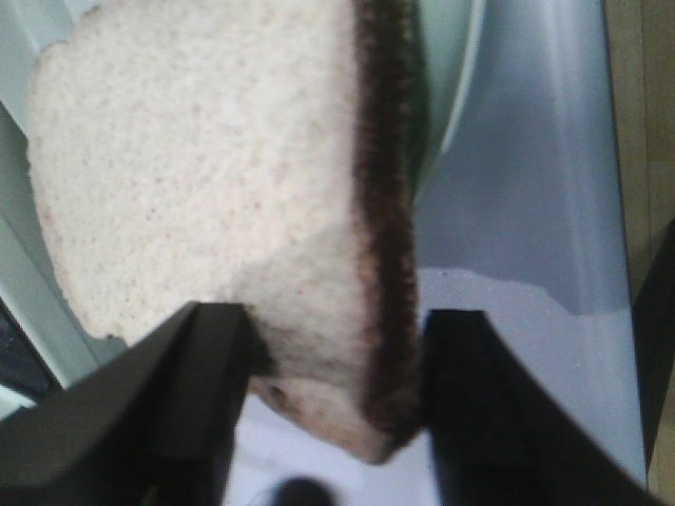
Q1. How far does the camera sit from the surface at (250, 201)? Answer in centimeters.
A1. ~11.1 cm

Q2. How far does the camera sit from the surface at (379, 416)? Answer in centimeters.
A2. ~9.9 cm

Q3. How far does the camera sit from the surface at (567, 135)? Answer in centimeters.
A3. ~10.4 cm

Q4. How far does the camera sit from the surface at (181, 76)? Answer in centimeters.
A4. ~11.9 cm

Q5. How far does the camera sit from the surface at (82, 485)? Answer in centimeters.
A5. ~6.7 cm

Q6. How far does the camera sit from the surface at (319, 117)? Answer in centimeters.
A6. ~9.7 cm

